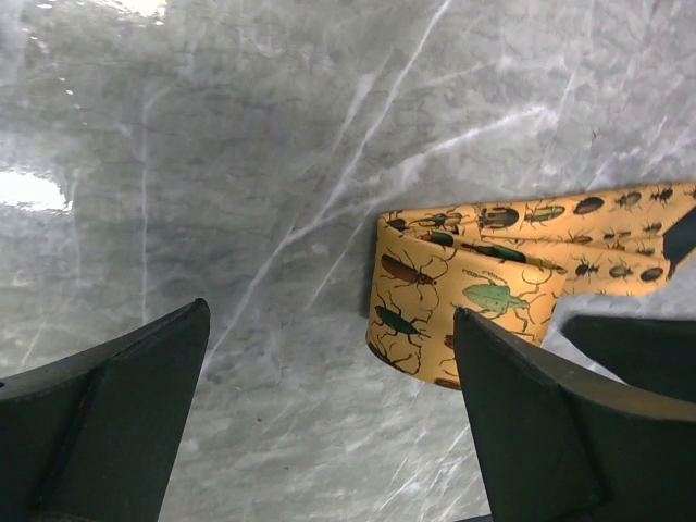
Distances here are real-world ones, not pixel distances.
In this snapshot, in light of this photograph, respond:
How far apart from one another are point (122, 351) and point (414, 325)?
0.119 meters

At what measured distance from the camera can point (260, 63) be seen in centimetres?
15.6

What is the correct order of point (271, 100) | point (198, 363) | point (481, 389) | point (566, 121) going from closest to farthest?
1. point (481, 389)
2. point (198, 363)
3. point (271, 100)
4. point (566, 121)

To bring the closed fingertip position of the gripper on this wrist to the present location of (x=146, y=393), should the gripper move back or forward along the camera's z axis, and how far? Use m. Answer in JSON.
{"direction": "back", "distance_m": 0.045}

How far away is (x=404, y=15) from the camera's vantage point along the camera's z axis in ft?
0.556

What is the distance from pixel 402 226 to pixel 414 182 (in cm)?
2.2

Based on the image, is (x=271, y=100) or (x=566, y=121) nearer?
(x=271, y=100)

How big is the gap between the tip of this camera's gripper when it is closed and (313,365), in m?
0.083

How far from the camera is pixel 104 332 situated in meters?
0.172

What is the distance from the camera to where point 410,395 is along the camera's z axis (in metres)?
0.265

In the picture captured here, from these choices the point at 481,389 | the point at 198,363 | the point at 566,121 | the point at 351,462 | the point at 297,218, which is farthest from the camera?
the point at 351,462

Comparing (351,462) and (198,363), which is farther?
(351,462)

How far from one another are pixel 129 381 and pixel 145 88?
0.101m

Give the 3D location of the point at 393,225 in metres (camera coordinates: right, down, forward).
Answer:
(0.022, -0.018, 0.198)

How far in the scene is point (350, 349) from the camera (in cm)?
22.9

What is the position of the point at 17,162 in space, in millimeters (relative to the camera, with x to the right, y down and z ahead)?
(-108, -33, 138)

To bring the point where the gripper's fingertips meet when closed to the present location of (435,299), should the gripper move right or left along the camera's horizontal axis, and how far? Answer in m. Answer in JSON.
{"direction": "right", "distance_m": 0.043}

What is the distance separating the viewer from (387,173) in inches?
7.69

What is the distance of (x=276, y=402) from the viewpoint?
0.224 m

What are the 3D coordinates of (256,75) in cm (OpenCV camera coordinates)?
(-3.3, -7.0, 15.7)

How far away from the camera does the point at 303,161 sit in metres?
0.177

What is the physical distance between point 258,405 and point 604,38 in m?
0.258

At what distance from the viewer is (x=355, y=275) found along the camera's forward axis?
21.1cm

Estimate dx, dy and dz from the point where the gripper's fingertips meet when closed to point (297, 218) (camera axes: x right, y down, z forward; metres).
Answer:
(-0.016, -0.038, 0.037)

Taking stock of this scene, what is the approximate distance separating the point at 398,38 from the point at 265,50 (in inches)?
2.19

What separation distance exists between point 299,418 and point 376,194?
130 millimetres
